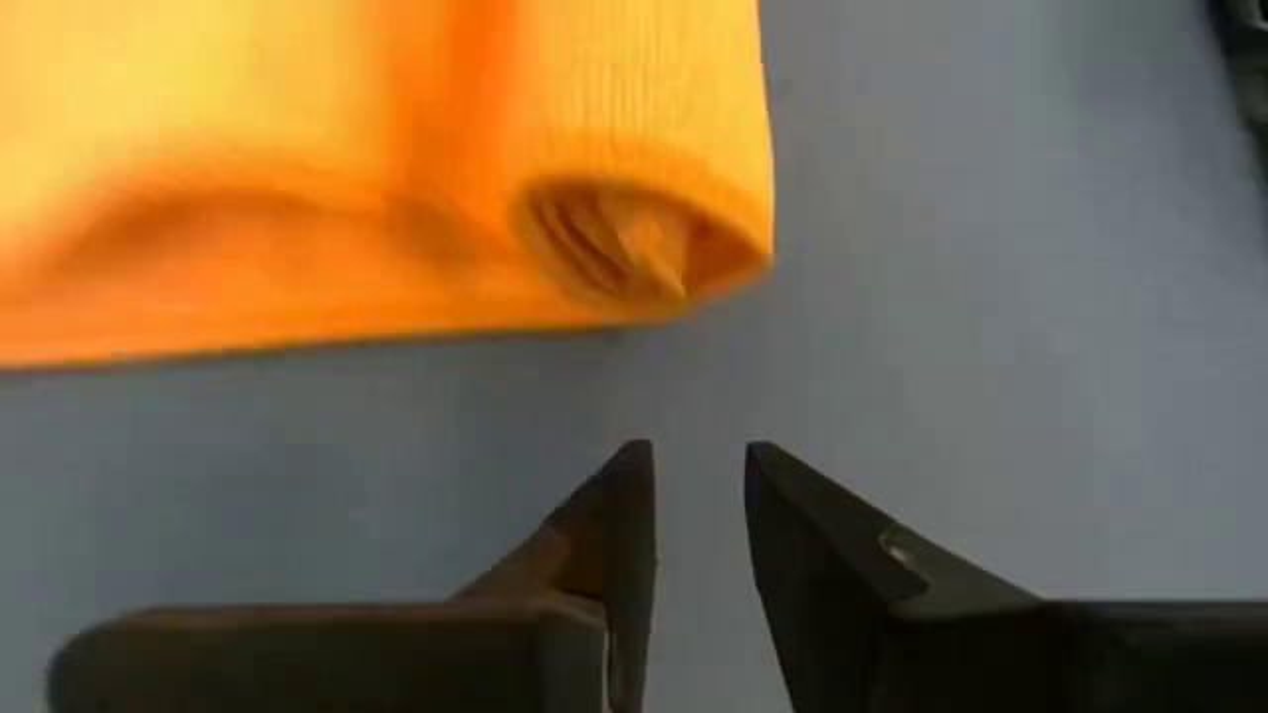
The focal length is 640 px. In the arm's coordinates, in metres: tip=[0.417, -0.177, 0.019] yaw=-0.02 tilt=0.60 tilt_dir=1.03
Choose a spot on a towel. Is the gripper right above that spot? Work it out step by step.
Towel: at (306, 171)
Where the gripper would land: (667, 472)
Gap right in the image ≈ -0.064 m
Gap up in the image ≈ 0.046 m
Image right, in the arm's axes = (cos(yaw), sin(yaw)) = (cos(-0.02), sin(-0.02)) = (1.000, -0.020)
Image up, in the arm's axes = (-sin(yaw), cos(yaw)) = (0.020, 1.000)
Move = gap right × image right + gap up × image up = -0.064 × (1.000, -0.020) + 0.046 × (0.020, 1.000) = (-0.063, 0.047) m
Goal = tip + move = (0.417, -0.177) + (-0.063, 0.047) = (0.354, -0.130) m
Distance to move = √((-0.063)² + 0.047²) = 0.079 m
Lined up (within 0.02 m)? 0.079 ≥ 0.02, so no
